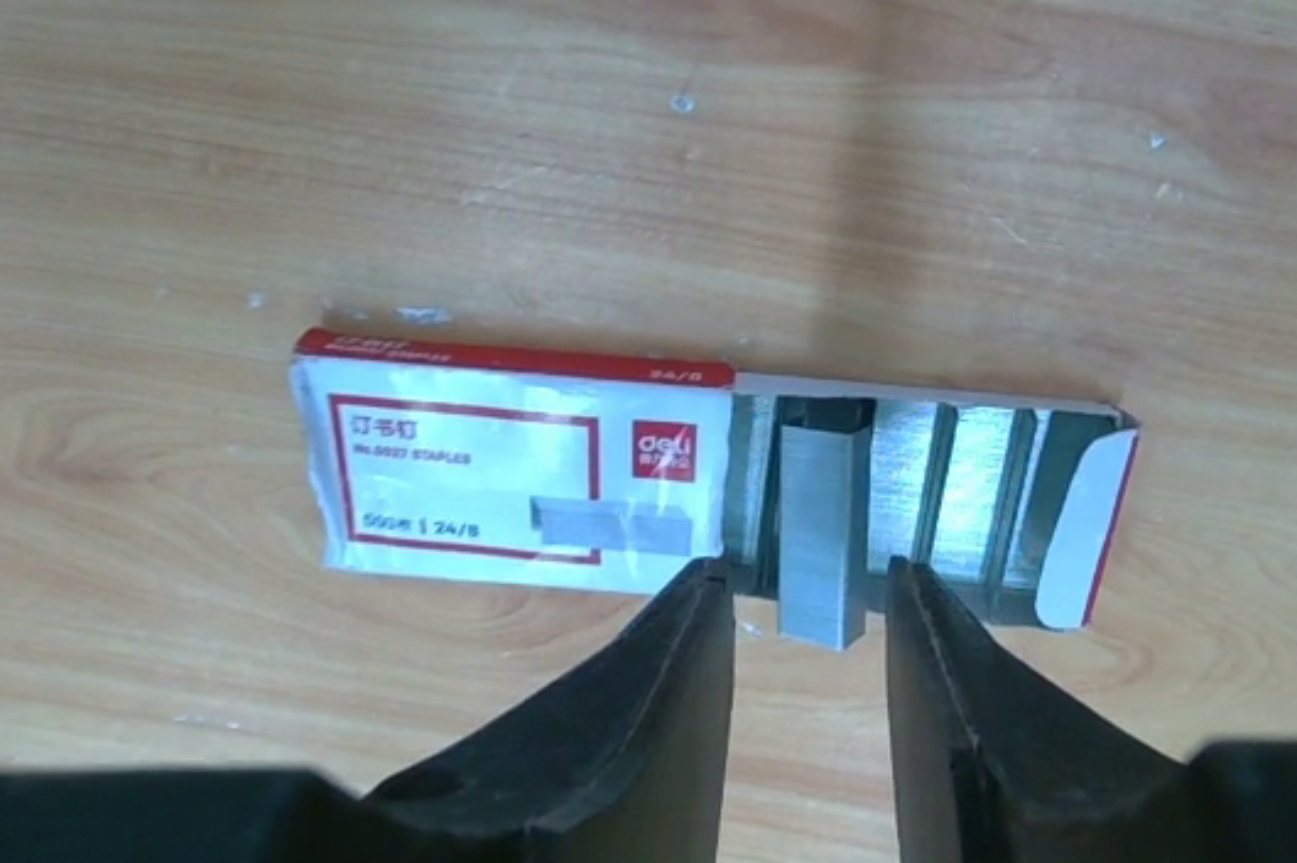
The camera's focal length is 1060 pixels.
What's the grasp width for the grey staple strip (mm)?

14 millimetres

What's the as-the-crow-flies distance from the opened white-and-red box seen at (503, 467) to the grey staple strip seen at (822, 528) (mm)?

51 millimetres

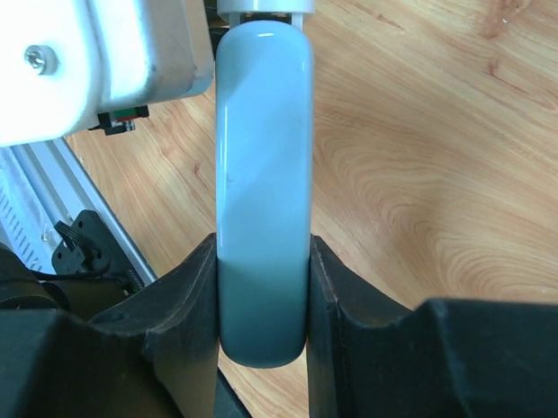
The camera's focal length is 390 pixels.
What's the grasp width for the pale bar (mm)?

28 millimetres

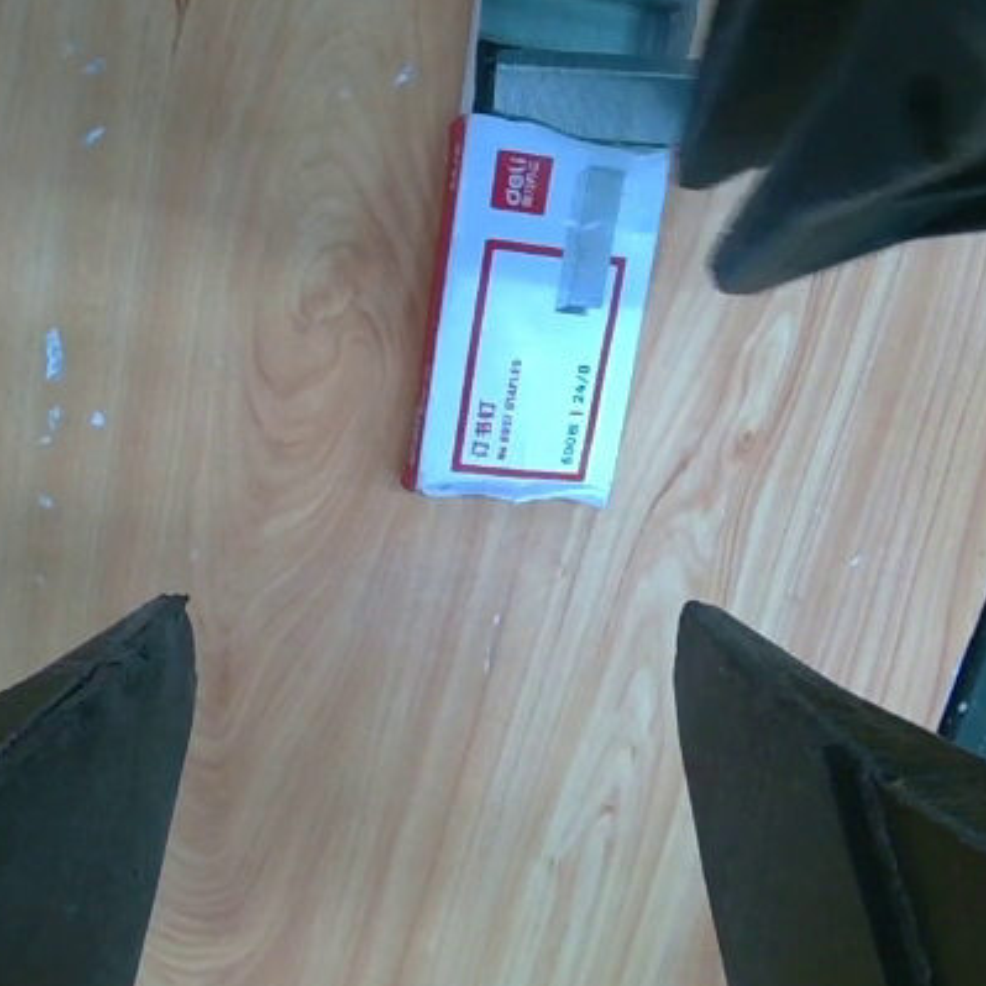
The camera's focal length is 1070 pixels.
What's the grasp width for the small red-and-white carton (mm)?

38 millimetres

